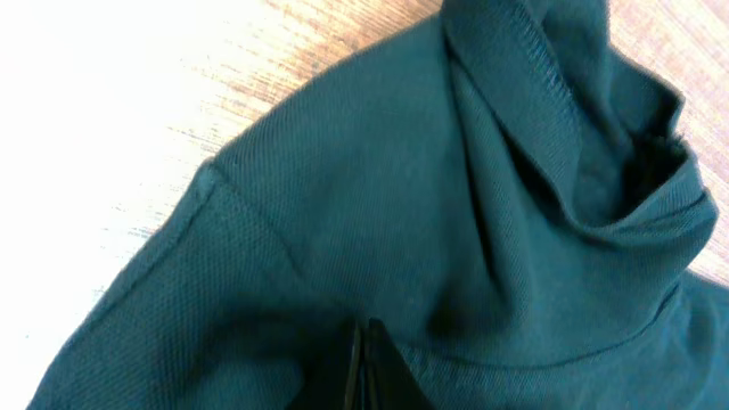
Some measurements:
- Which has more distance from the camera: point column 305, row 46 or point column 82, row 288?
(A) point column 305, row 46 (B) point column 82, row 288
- A
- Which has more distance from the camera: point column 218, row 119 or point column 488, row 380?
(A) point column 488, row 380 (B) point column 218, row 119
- A
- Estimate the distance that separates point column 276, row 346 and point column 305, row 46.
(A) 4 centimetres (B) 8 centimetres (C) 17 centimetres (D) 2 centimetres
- B
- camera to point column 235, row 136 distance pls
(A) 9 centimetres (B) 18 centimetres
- A
